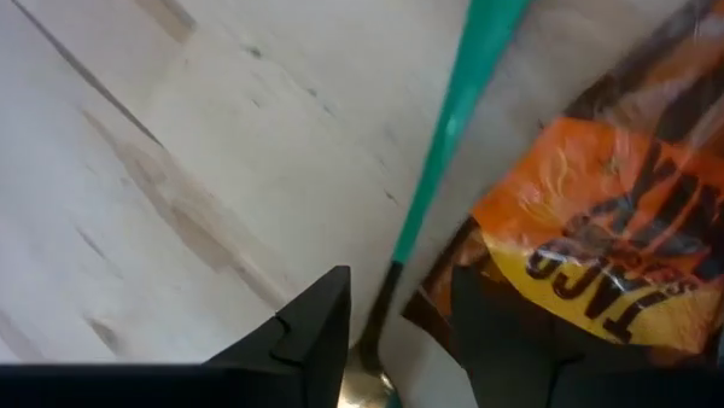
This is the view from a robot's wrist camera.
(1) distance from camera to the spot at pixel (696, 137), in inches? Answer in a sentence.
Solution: The distance between the lens and the spot at pixel (696, 137) is 3 inches.
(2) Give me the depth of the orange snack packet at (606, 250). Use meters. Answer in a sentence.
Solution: The distance between the lens and the orange snack packet at (606, 250) is 0.10 meters.
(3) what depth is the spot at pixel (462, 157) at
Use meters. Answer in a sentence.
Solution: Seen from the camera, the spot at pixel (462, 157) lies at a depth of 0.12 meters.
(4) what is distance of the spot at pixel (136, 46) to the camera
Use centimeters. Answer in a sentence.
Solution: The camera is separated from the spot at pixel (136, 46) by 15 centimeters.
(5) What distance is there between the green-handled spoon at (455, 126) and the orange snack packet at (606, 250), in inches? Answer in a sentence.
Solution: The actual distance between the green-handled spoon at (455, 126) and the orange snack packet at (606, 250) is close to 2 inches.
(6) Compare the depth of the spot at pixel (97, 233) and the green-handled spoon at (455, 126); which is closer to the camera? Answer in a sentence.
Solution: Of the spot at pixel (97, 233) and the green-handled spoon at (455, 126), the camera is closer to the green-handled spoon at (455, 126).
